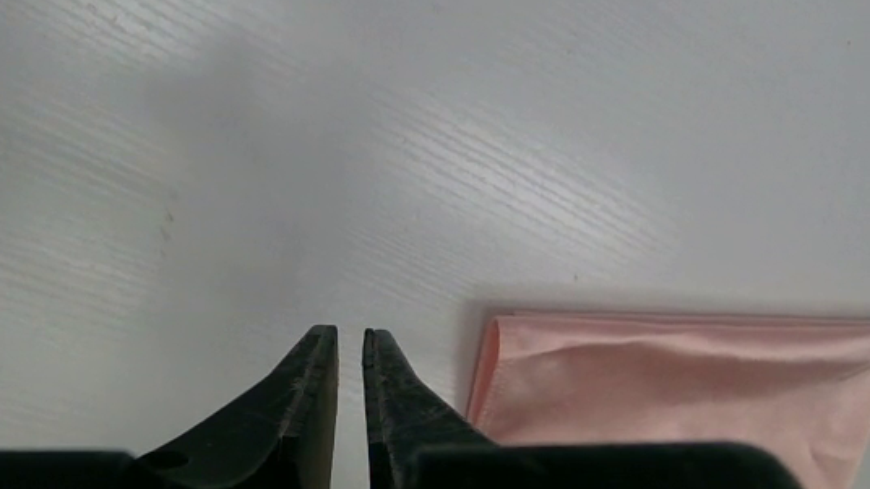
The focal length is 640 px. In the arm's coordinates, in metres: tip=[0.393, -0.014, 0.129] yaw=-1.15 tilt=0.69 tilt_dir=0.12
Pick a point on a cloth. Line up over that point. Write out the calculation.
Cloth: pixel (794, 389)
Going straight down, the gripper lands at: (293, 244)
Offset right in the image ~ 0.266 m
Offset up in the image ~ -0.093 m
Image right, in the arm's axes = (cos(yaw), sin(yaw)) = (cos(-1.15), sin(-1.15)) = (0.408, -0.913)
Image up, in the arm's axes = (-sin(yaw), cos(yaw)) = (0.913, 0.408)
Move = offset right * image right + offset up * image up = 0.266 * (0.408, -0.913) + (-0.093) * (0.913, 0.408) = (0.024, -0.281) m
Target = tip + move = (0.393, -0.014) + (0.024, -0.281) = (0.417, -0.295) m
Length of the move = sqrt(0.024**2 + (-0.281)**2) = 0.282 m
Lined up before the move (within 0.02 m)? 0.282 >= 0.02, so no
